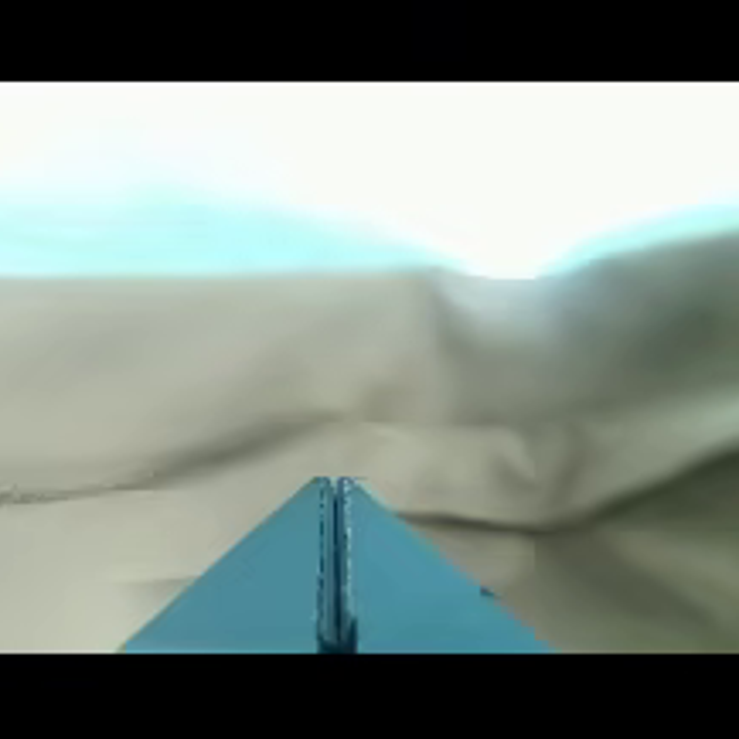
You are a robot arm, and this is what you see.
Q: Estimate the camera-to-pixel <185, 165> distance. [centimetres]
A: 25.4 centimetres.
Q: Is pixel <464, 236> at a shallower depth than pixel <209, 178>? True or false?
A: False.
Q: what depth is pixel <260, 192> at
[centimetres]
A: 27.0 centimetres.
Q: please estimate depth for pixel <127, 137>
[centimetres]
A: 24.2 centimetres.
